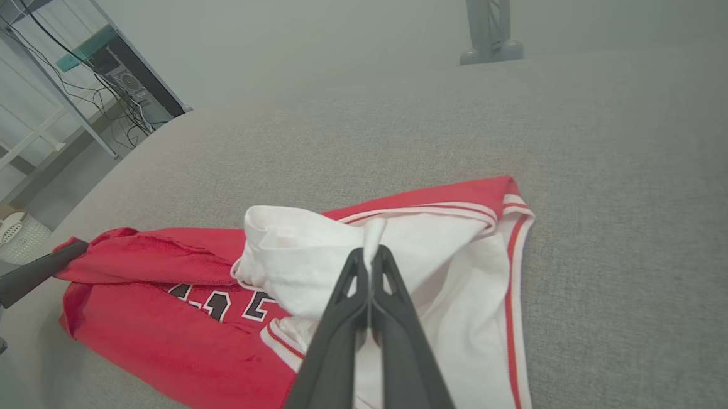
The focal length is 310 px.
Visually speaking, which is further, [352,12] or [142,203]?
[352,12]

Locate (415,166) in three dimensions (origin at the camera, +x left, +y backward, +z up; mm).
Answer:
(-43, -260, 31)

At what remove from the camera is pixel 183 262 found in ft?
0.86

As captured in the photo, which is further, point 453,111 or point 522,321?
point 453,111

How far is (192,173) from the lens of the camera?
42.5 cm

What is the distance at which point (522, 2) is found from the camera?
1.815 ft

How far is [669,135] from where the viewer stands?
0.650 ft

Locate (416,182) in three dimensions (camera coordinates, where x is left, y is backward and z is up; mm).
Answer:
(-41, -247, 17)

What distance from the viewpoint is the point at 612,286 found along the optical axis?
0.15 m

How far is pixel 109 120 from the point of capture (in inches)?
55.73

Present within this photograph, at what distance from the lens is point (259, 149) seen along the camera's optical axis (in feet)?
1.28

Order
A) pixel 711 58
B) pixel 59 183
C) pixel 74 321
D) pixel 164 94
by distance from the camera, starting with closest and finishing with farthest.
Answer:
pixel 711 58
pixel 74 321
pixel 164 94
pixel 59 183

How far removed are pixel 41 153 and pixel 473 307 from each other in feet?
7.26

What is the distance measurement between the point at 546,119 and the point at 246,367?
0.920 feet

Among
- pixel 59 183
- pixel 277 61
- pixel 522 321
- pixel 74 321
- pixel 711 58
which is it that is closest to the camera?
pixel 522 321

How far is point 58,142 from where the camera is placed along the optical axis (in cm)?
158.6

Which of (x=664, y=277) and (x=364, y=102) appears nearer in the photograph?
(x=664, y=277)

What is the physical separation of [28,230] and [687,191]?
67.73 inches

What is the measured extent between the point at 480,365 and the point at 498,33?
0.65 meters

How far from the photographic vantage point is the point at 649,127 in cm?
20.8

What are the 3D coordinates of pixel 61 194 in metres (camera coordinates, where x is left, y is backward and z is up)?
(1.526, -1.540, 0.053)

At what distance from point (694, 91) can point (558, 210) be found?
14.9 cm

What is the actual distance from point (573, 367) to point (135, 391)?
301 millimetres
